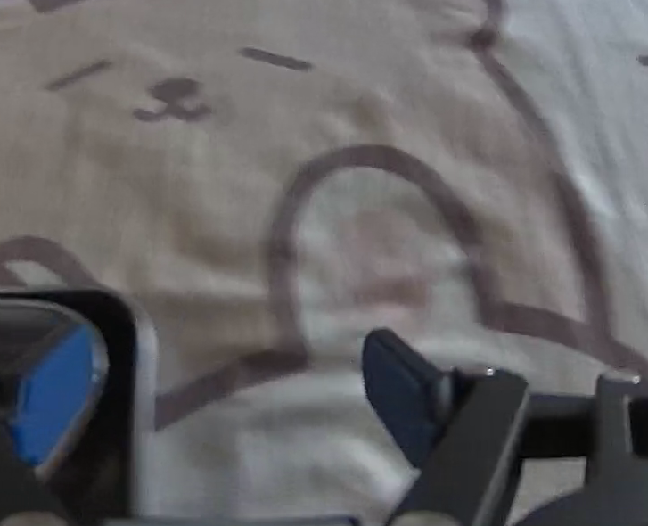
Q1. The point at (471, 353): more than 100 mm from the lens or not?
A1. yep

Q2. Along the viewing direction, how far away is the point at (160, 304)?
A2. 253 mm

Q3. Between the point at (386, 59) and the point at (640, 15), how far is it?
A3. 154 mm

